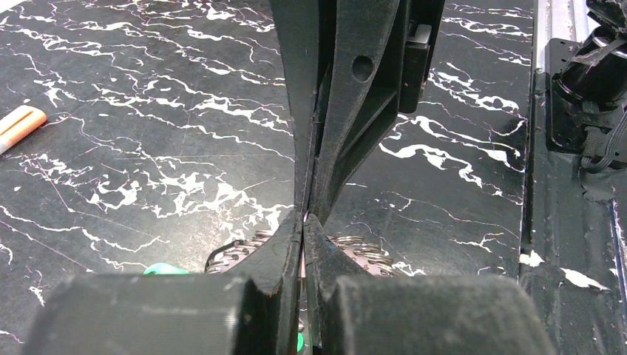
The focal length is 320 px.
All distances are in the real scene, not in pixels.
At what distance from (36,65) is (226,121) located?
0.864ft

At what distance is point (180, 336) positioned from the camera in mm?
29

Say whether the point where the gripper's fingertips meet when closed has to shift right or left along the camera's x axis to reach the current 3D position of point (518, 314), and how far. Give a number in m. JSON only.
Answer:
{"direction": "right", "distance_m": 0.023}

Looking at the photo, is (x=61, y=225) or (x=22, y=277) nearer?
(x=22, y=277)

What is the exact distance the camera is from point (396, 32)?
0.12 m

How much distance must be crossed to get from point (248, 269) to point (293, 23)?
0.09 m

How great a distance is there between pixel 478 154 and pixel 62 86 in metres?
0.45

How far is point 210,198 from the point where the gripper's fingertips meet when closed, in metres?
0.15

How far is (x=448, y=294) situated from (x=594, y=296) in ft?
0.95

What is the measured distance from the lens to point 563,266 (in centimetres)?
24.5

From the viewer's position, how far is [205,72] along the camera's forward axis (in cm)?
37.5

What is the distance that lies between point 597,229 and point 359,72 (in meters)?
0.28

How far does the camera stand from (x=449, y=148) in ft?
1.01

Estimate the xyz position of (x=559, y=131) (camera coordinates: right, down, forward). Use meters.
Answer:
(0.252, -0.049, 0.316)

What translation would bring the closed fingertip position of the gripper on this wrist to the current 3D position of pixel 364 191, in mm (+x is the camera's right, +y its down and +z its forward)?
(52, -9, 130)

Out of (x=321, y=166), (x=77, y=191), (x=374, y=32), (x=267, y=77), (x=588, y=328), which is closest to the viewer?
(x=374, y=32)

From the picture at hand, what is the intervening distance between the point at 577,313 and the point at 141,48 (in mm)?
513

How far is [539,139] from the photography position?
0.32 m

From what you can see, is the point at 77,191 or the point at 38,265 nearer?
the point at 38,265

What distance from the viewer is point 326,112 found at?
0.13 m

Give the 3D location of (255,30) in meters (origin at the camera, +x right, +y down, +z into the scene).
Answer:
(-0.070, -0.201, 0.427)

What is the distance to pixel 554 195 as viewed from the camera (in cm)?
28.2

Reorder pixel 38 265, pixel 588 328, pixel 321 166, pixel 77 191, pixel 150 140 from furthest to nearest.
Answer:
pixel 150 140, pixel 77 191, pixel 38 265, pixel 588 328, pixel 321 166

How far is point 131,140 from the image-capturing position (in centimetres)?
31.3

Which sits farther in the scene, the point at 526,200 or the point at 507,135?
the point at 507,135

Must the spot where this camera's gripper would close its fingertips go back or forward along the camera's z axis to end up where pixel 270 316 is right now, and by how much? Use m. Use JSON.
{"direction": "back", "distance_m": 0.102}

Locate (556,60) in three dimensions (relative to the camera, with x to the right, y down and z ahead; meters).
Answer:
(0.301, -0.146, 0.382)
